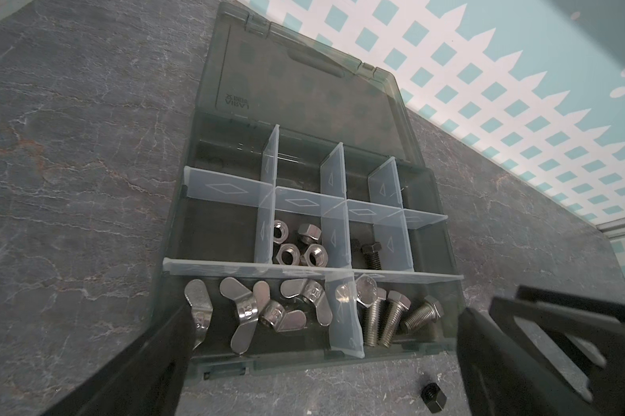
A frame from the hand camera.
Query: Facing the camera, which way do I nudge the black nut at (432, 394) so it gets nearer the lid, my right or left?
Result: right
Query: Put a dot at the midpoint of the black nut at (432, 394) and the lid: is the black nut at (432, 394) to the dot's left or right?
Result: right
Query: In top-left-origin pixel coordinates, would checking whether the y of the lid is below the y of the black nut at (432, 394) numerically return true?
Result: yes
